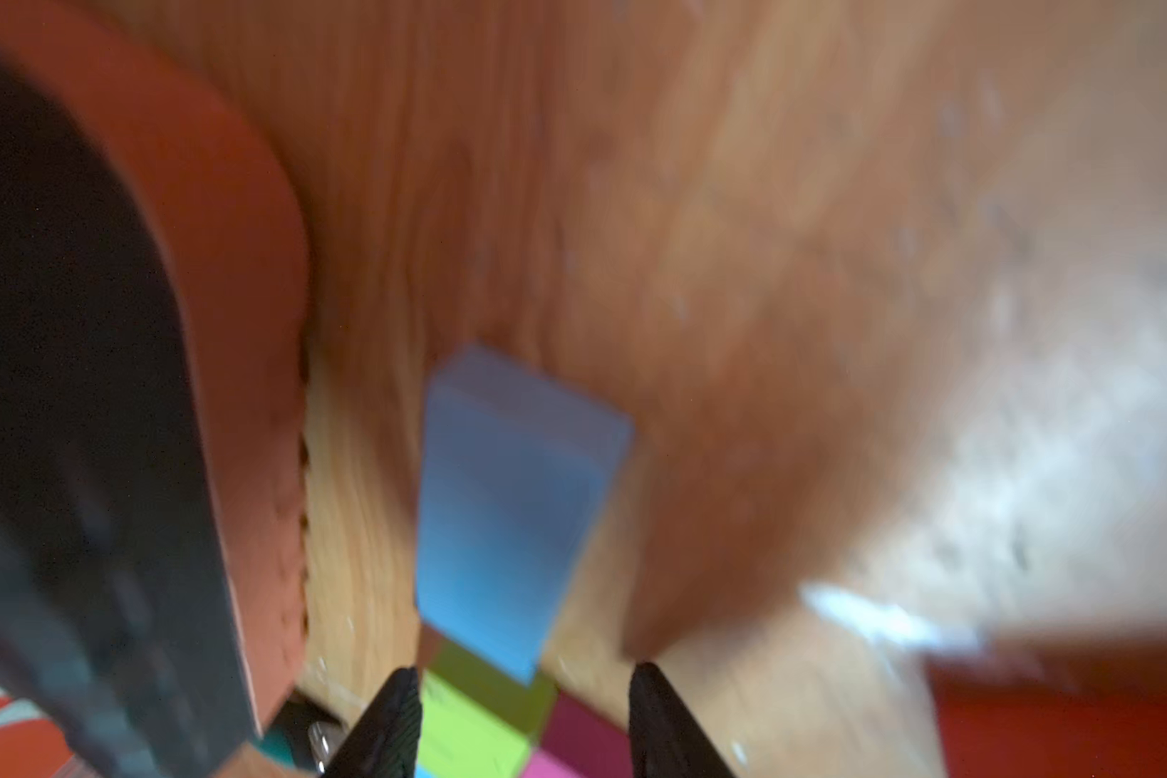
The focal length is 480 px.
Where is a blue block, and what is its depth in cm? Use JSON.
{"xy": [526, 447], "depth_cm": 6.6}
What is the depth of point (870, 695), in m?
0.079
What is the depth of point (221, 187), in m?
0.061
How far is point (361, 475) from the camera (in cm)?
11.5
